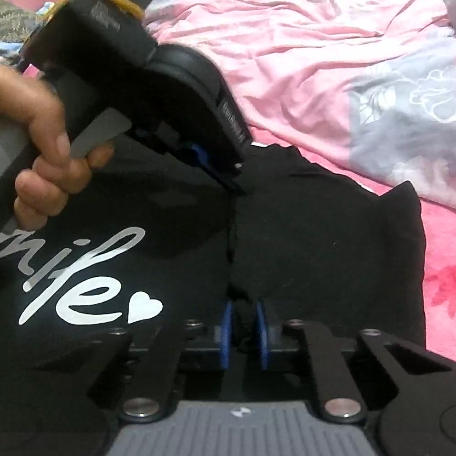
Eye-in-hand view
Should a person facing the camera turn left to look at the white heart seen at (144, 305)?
No
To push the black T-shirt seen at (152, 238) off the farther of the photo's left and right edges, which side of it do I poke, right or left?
Left
